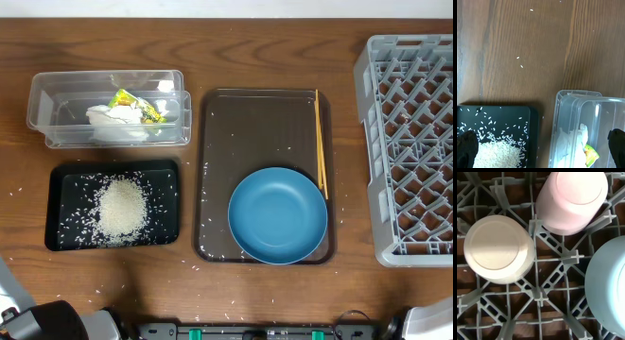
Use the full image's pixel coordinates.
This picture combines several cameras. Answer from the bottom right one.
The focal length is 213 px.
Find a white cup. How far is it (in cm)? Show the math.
Position in the image: (496, 250)
Endpoints: (476, 272), (522, 227)
Apparent size = √((522 - 476)² + (272 - 227)²) = 64 px
Actual size ≈ 5.7 cm
Depth = focal length × actual size / apparent size = 213 × 5.7 / 64 = 19.0 cm
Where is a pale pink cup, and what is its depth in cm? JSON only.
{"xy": [571, 196], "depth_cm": 20.1}
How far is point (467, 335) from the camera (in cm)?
26.5
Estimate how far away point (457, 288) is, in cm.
28.2
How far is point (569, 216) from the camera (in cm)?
21.7
